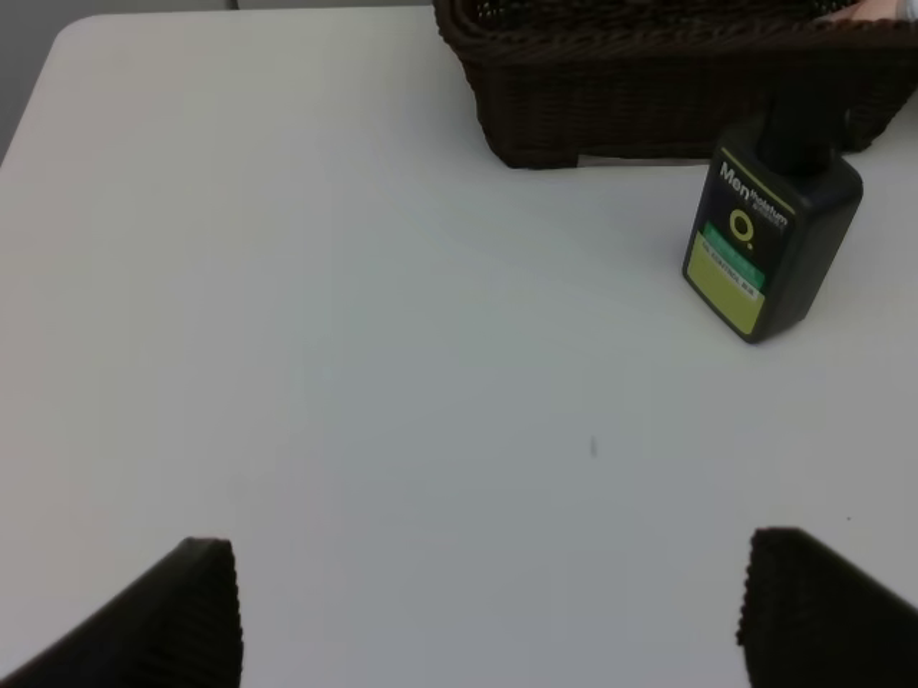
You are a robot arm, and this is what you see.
the green bottle at (768, 237) separation from fingertips: 30.1 centimeters.
